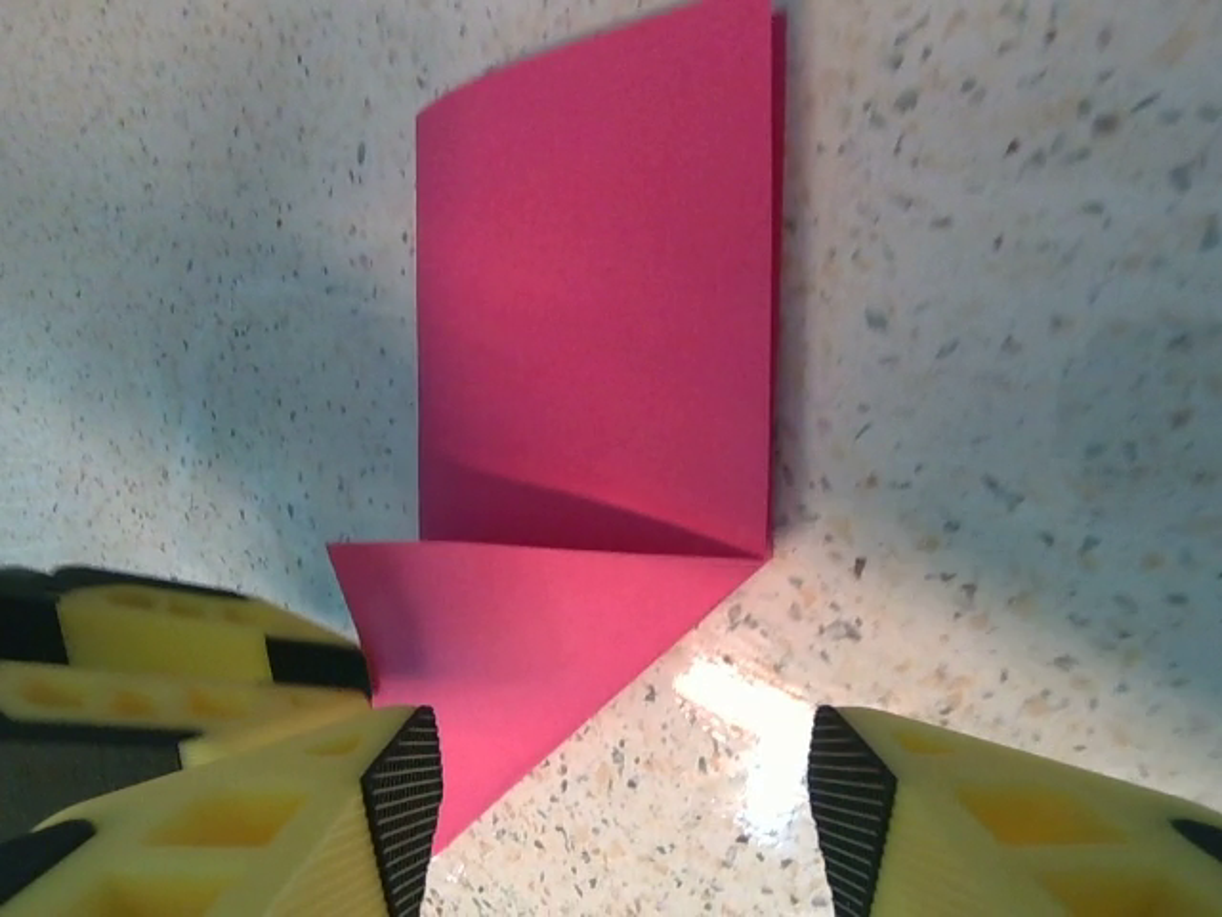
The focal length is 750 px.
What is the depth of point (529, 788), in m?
0.177
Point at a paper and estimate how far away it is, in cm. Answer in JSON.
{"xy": [600, 176], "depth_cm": 15.3}
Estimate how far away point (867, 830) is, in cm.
7.4
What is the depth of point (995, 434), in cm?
11.6
